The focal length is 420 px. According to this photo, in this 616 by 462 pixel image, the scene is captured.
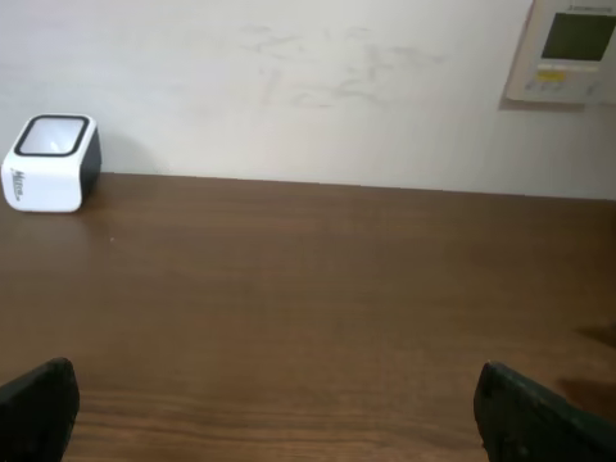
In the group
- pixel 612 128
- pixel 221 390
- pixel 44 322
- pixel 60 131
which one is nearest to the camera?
pixel 221 390

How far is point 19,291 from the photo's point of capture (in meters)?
0.35

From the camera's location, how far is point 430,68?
56.7 cm

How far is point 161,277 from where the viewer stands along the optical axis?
39.5 centimetres

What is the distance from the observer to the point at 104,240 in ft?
1.45

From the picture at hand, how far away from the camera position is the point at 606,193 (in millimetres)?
681

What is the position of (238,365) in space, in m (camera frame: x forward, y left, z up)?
(0.313, 0.053, -0.102)

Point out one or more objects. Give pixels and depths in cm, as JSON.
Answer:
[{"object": "control panel", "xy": [587, 48], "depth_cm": 56.6}]

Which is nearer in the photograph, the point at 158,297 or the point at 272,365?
the point at 272,365

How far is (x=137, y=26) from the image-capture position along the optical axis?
0.51 metres

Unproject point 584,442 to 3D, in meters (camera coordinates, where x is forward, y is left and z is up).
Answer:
(0.066, -0.042, -0.032)

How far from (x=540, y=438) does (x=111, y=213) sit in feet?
1.67

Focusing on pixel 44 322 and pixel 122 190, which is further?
pixel 122 190

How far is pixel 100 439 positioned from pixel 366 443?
168 millimetres

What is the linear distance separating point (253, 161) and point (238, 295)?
0.28 metres

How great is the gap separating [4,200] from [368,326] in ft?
1.55

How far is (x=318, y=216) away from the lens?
542 mm

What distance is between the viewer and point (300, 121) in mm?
590
